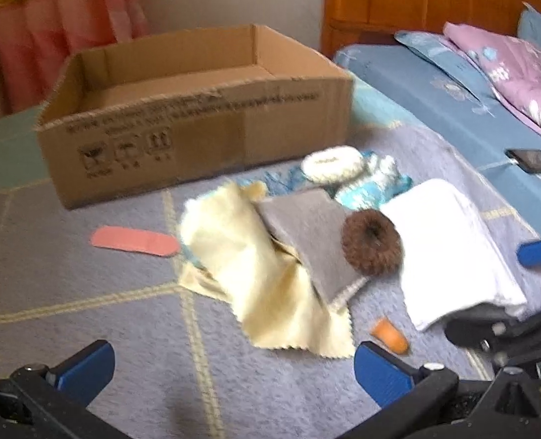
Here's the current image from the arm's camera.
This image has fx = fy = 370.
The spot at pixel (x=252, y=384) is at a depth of 0.172 meters.
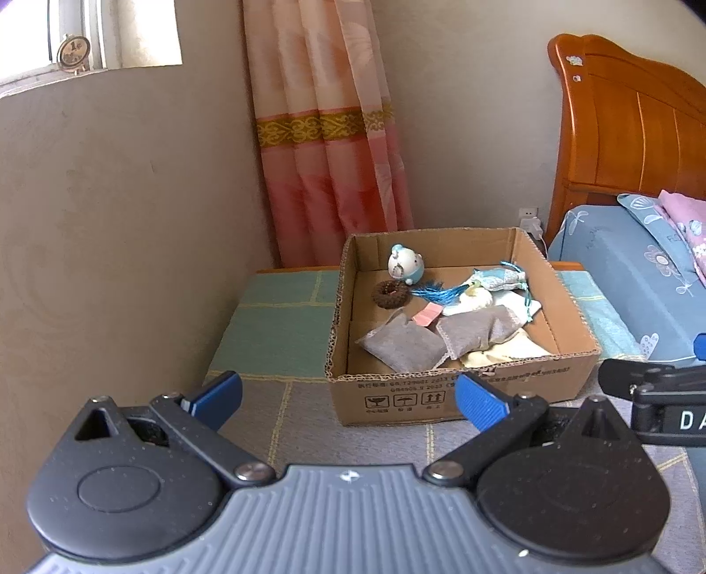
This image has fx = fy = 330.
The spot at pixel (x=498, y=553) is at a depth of 0.035 meters.
